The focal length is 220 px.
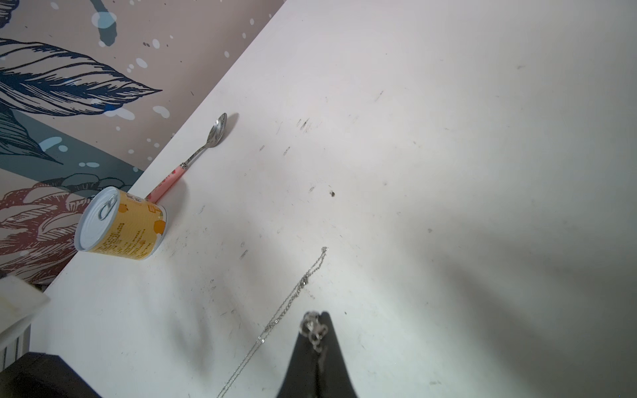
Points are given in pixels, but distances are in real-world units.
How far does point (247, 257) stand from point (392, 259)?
0.143m

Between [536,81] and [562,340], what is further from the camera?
[536,81]

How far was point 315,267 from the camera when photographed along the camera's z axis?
0.197m

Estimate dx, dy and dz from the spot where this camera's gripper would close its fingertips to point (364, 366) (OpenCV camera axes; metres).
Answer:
(0.033, 0.059, 0.060)

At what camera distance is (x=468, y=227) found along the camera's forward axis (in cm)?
16.1

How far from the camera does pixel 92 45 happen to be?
328 millimetres

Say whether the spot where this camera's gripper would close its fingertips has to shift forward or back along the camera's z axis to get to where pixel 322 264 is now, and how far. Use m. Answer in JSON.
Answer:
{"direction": "forward", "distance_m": 0.100}

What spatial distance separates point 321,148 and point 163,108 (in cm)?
35.9

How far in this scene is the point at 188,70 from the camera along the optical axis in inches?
16.49

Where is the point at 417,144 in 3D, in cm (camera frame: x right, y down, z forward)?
(9.0, -4.4, 20.1)

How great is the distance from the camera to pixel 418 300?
0.514 feet

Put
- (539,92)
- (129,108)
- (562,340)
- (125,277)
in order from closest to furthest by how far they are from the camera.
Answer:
(562,340), (539,92), (125,277), (129,108)

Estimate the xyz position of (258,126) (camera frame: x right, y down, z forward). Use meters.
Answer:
(-0.078, -0.089, 0.303)

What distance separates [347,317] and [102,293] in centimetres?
35.2

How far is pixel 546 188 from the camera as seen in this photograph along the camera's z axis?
151mm

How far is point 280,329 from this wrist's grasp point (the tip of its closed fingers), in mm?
113

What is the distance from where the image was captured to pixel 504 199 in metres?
0.158

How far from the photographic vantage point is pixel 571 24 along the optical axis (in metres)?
0.184

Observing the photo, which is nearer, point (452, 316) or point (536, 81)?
point (452, 316)

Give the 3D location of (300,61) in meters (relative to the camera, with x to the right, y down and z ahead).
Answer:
(-0.023, -0.181, 0.320)

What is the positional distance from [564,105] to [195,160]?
402 mm

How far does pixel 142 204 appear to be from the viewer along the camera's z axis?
28.5 centimetres

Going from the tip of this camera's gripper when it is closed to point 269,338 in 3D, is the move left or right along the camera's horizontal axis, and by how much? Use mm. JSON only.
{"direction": "left", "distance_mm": 41}

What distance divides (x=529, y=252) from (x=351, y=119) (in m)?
0.178

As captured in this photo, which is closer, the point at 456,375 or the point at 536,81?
the point at 456,375

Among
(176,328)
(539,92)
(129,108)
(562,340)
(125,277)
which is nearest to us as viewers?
(562,340)

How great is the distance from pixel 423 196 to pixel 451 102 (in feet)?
0.290
